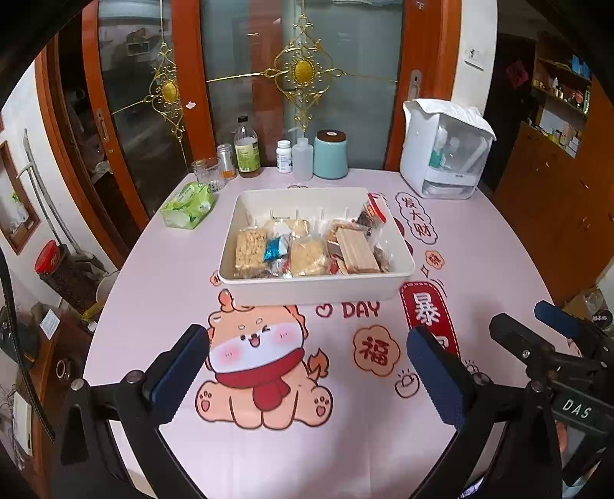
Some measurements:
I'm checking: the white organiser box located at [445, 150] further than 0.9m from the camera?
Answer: No.
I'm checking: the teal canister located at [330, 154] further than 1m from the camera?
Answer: No.
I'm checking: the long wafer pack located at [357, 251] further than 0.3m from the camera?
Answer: Yes.
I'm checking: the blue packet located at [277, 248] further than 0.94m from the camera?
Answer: No.
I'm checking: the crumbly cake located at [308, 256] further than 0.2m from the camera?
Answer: Yes.
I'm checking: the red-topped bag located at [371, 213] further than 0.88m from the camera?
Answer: No.
